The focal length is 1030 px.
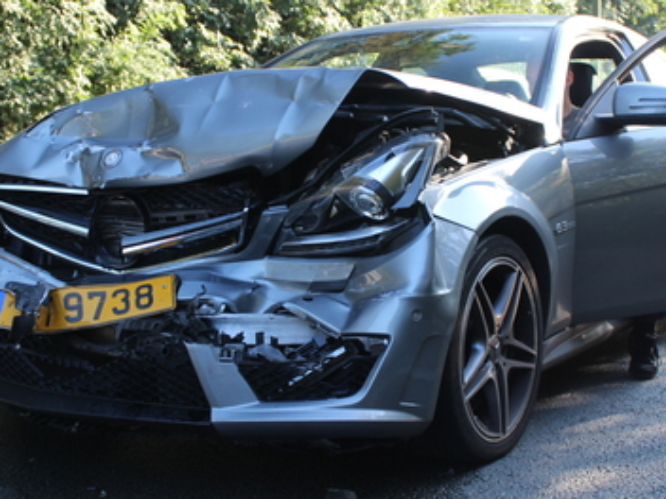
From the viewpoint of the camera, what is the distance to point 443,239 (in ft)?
9.98

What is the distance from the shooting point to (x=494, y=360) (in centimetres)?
340

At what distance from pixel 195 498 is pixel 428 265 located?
3.28ft

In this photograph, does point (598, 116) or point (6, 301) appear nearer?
point (6, 301)

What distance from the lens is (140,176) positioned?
121 inches

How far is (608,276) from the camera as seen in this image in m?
4.02

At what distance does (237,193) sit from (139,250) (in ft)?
1.11

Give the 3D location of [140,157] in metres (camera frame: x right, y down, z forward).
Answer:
(-0.59, -0.28, 3.14)

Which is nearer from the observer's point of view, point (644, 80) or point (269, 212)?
point (269, 212)

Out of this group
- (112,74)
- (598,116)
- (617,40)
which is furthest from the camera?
(112,74)

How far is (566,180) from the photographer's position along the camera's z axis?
3838mm

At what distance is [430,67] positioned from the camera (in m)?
4.43

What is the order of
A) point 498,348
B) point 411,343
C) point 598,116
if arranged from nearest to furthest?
point 411,343 < point 498,348 < point 598,116

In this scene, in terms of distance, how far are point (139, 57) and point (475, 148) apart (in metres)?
13.6

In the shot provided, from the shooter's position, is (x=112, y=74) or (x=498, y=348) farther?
(x=112, y=74)

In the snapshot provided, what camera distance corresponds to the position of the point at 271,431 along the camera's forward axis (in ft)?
9.20

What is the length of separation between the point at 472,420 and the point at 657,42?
2148mm

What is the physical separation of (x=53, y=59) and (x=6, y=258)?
13257 mm

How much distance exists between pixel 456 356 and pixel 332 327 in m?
0.47

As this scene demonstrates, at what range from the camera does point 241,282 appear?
2897 millimetres

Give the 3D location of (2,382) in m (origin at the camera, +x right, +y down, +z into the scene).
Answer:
(-1.01, 0.41, 3.14)

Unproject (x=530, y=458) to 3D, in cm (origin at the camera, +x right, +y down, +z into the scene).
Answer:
(67, 71, 351)

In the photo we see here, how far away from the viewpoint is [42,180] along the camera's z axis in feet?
10.5
